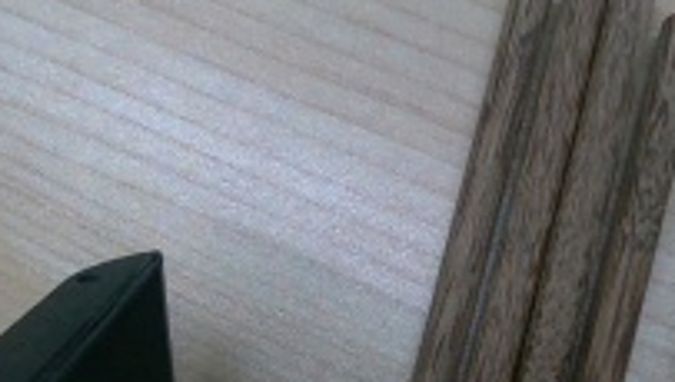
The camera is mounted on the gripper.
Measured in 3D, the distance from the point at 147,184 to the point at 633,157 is 3.0 inches.
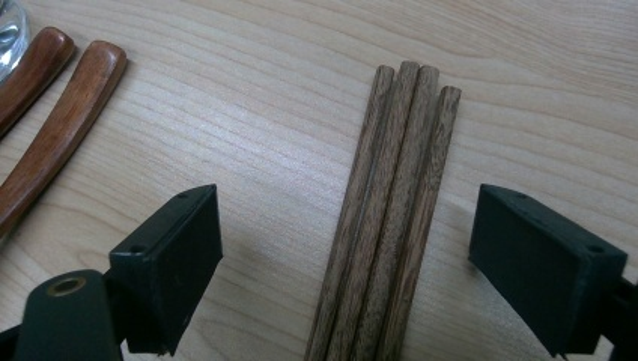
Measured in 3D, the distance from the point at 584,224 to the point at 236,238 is 4.5 inches.
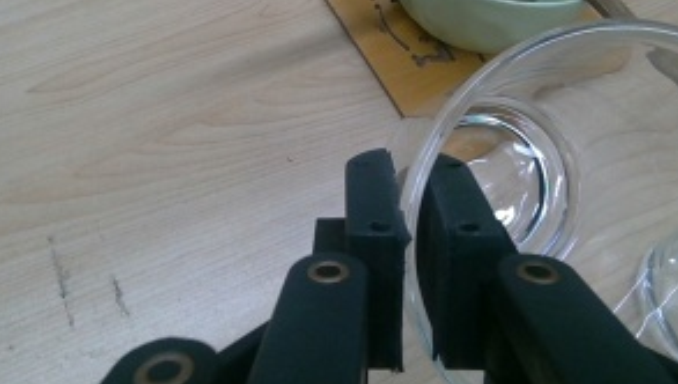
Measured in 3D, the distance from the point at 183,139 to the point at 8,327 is 4.3 inches.
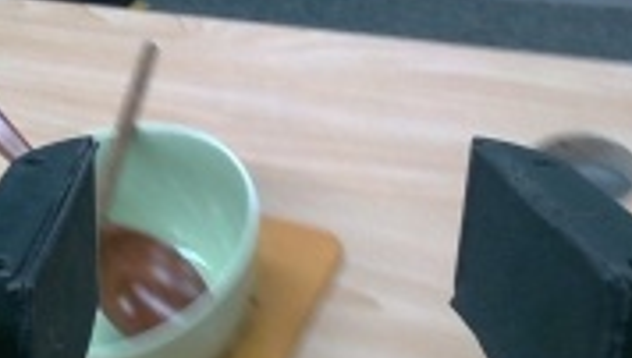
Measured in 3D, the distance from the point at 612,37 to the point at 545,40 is 4.3 inches.
